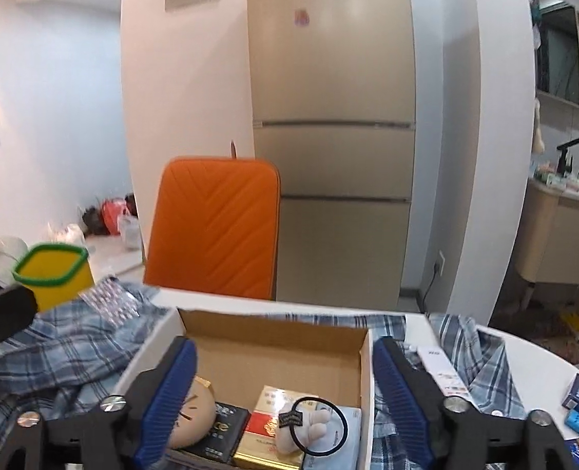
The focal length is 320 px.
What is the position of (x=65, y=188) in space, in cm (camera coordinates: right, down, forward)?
(-209.8, -48.4, 241.1)

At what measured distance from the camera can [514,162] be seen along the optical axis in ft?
2.96

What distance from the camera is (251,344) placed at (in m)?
0.36

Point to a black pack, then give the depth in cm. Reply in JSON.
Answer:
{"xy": [224, 428], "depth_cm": 23.6}

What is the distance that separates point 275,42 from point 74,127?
2552 mm

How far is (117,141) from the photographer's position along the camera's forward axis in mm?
2922

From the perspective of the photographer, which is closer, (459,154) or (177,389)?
(177,389)

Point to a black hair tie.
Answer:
[311, 425]

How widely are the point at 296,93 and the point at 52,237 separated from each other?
2.46 metres

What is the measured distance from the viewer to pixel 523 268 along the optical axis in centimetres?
107.6

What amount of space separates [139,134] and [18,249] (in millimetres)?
1299

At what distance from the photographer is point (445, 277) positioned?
4.036 ft

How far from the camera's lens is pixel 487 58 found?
79.3 cm

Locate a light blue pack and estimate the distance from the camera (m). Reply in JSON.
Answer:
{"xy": [333, 466], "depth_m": 0.199}

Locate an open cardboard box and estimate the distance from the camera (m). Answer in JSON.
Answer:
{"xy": [285, 348], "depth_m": 0.357}

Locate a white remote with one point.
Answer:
(442,374)

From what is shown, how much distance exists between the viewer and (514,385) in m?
0.26

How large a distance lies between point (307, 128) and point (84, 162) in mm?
2662

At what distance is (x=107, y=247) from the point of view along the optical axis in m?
2.40

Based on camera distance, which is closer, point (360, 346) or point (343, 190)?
point (360, 346)

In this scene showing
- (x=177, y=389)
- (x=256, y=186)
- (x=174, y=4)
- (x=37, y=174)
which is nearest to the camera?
(x=177, y=389)

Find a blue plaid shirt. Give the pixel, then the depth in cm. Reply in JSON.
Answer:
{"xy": [54, 364], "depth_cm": 27.0}

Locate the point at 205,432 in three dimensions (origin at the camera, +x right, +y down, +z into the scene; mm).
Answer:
(-72, 167, 224)
